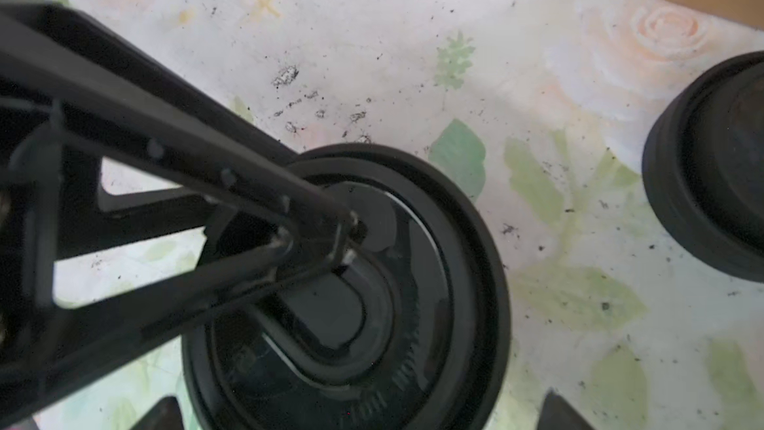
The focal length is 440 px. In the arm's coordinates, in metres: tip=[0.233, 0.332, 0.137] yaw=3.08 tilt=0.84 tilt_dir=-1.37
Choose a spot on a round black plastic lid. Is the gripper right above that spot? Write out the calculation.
Round black plastic lid: at (429, 297)
Where the gripper would land: (367, 411)
Offset right in the picture ≈ 0.015 m
Offset up in the picture ≈ 0.023 m
Picture right, in the arm's axes = (cos(yaw), sin(yaw)) = (cos(3.08), sin(3.08)) = (-0.998, 0.062)
Picture up, in the arm's axes = (-sin(yaw), cos(yaw)) = (-0.062, -0.998)
Move = offset right * picture right + offset up * picture up = 0.015 * (-0.998, 0.062) + 0.023 * (-0.062, -0.998) = (-0.016, -0.022) m
Goal = tip + move = (0.233, 0.332) + (-0.016, -0.022) = (0.217, 0.310) m
Length of the move = sqrt((-0.016)^2 + (-0.022)^2) = 0.027 m
Lined up (within 0.02 m)? 0.027 >= 0.02, so no
